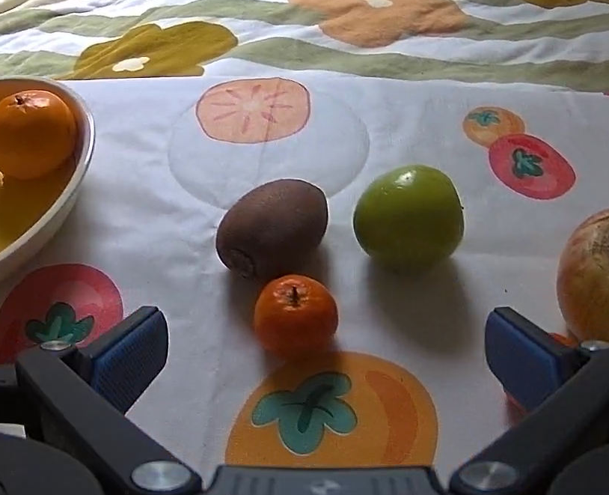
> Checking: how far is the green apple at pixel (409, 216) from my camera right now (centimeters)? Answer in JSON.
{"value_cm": 26.4}
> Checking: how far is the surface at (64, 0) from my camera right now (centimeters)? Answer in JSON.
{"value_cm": 91.8}
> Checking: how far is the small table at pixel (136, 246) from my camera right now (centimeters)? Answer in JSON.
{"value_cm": 30.4}
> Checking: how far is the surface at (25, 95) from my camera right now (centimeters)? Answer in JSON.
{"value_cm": 30.8}
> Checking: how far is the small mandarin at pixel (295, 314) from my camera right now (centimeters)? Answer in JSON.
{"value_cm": 24.5}
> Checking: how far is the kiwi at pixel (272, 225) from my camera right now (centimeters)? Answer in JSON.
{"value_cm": 27.0}
